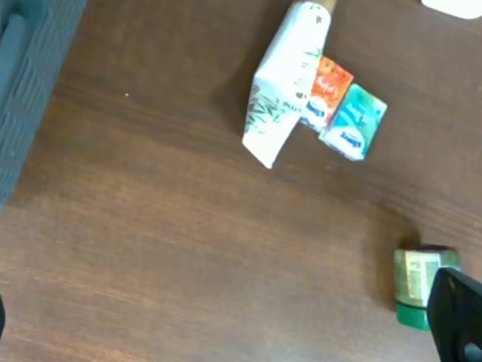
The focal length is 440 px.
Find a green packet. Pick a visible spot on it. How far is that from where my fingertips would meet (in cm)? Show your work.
Where the fingertips would meet: at (215, 296), depth ~ 9.5 cm
Green packet: at (353, 128), depth ~ 49.0 cm
Forward = object depth - fingertip depth = 49.0 - 9.5 = 39.5 cm
Right of the fingertips ~ 15.2 cm
Down from the fingertips ~ -4.9 cm
Total distance = sqrt(forward**2 + right**2 + down**2) = sqrt(39.5**2 + 15.2**2 + (-4.9)**2) = 42.6 cm
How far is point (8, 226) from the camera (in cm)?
42.8
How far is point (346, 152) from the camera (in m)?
0.495
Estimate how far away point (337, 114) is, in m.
0.492
